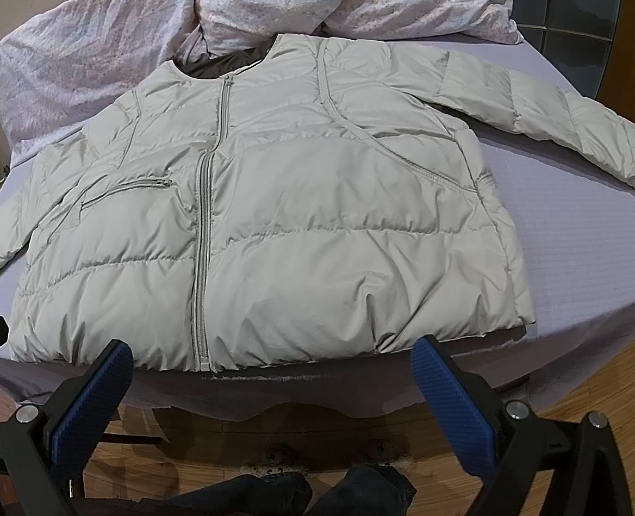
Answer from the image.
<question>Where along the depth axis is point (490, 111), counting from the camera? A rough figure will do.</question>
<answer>0.30 m</answer>
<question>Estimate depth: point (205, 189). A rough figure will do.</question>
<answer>0.29 m</answer>
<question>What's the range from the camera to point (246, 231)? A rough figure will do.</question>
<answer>0.26 m</answer>
